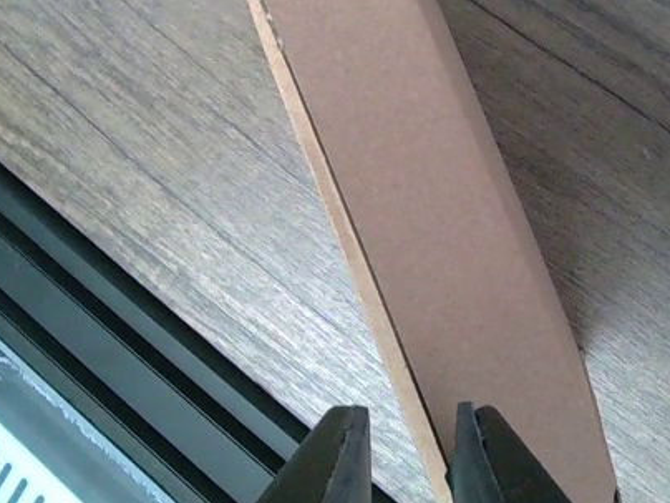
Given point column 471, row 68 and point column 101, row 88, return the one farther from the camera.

point column 101, row 88

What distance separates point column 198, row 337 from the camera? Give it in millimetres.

290

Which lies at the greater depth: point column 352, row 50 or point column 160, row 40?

point column 160, row 40

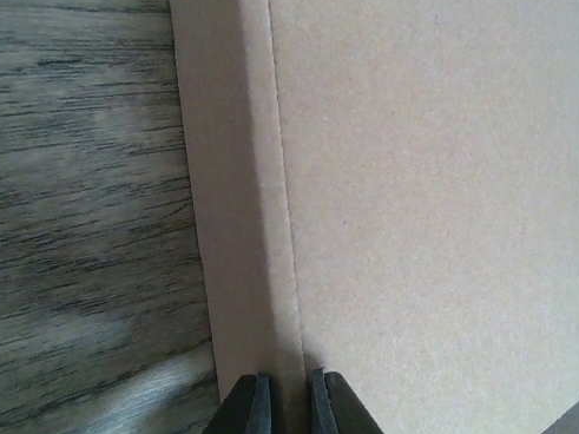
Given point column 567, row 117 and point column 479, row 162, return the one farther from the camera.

point column 567, row 117

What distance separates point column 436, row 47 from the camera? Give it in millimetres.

110

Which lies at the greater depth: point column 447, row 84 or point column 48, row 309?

point column 447, row 84

